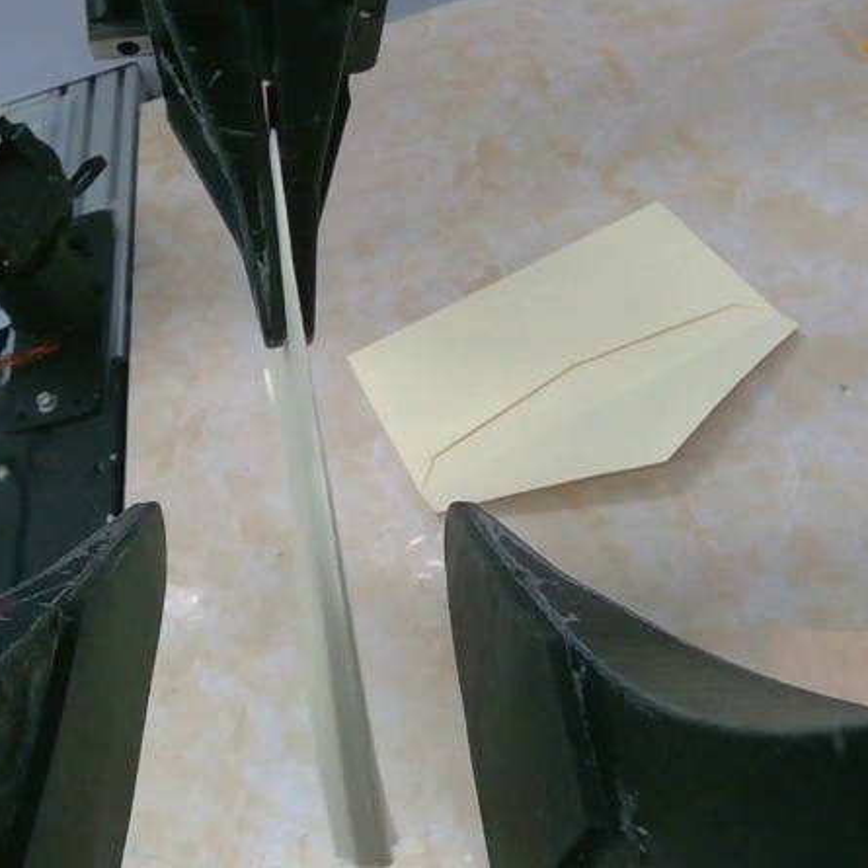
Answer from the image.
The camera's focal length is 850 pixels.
Prompt: In the direction the gripper is pointing, how far off is the envelope at 543,389?
Response: approx. 23.1 cm

Prompt: Measure the sideways offset of the envelope at 543,389 from the jaws.
Response: 12.5 cm to the right

